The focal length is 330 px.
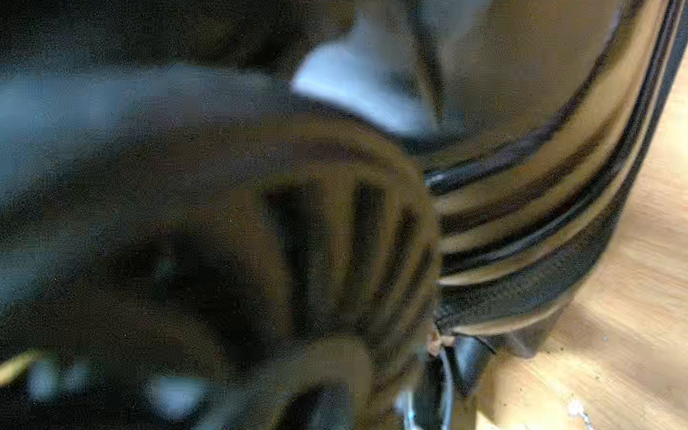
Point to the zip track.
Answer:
[550, 283]

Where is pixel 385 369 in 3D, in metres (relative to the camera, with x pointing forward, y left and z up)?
(0.080, -0.011, -0.034)

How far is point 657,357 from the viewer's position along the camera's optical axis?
0.446ft

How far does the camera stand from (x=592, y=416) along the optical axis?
0.448 ft

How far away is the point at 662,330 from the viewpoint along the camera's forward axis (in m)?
0.140

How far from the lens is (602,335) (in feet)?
0.491

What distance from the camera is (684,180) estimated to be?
0.169 meters

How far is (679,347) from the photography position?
13.4cm

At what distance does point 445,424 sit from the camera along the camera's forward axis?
0.146 metres

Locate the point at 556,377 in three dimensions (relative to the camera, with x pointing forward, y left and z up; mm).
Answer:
(150, -103, -73)

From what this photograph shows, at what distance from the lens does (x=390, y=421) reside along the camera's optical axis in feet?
0.247
